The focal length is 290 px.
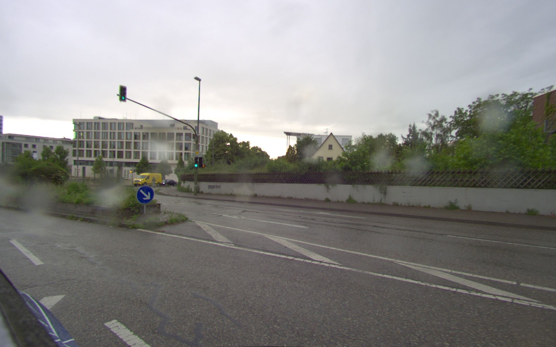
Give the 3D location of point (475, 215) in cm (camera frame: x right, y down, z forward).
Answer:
(744, 154, 1067)

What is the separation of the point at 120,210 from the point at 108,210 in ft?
2.60

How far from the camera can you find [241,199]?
1949 centimetres

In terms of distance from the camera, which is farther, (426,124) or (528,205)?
(426,124)

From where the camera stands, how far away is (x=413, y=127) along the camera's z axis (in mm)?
64796

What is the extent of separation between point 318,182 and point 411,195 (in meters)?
5.59

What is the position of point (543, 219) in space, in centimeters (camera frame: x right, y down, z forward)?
(934, 156, 998)

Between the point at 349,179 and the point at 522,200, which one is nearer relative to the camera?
the point at 522,200

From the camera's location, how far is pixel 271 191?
1957cm

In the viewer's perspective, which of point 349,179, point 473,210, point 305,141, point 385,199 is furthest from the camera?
point 305,141

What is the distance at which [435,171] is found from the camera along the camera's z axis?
565 inches

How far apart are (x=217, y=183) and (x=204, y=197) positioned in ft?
5.06

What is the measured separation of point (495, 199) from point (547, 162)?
2969 millimetres

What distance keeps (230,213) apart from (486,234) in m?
10.3

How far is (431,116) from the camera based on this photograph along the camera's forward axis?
6570cm

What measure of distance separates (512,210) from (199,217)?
38.7ft

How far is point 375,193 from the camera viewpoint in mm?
14580

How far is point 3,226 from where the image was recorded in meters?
8.87

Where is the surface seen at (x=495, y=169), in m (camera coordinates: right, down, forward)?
(9.52, -0.11, 12.38)

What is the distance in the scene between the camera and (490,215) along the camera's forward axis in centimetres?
1072

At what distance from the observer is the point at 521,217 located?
10.5 metres

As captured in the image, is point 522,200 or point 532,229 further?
point 522,200

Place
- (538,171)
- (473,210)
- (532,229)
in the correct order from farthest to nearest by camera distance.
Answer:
(473,210), (538,171), (532,229)
